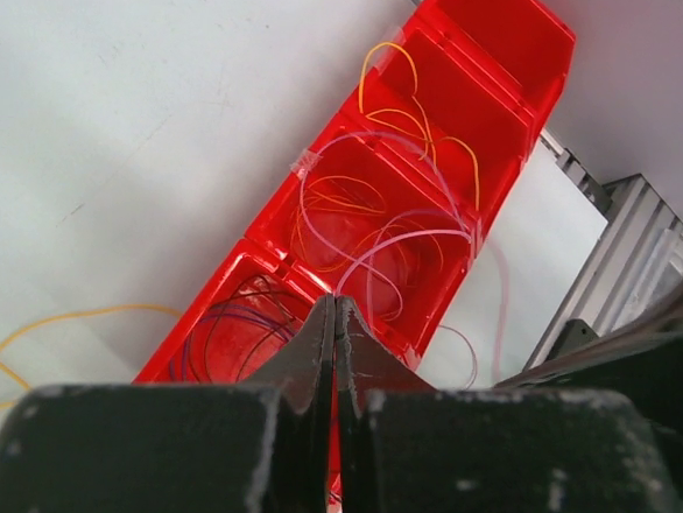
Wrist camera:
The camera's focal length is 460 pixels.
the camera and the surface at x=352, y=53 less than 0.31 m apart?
no

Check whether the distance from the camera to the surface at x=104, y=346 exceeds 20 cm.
yes

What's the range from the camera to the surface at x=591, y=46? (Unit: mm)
I'd say 473 mm.

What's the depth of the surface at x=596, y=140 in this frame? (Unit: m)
The depth is 0.551 m.

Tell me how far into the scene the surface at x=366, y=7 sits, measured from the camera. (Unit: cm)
Estimated at 46.0 cm.

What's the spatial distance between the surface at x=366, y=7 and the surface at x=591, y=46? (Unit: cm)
Around 24.0 cm, point to point.

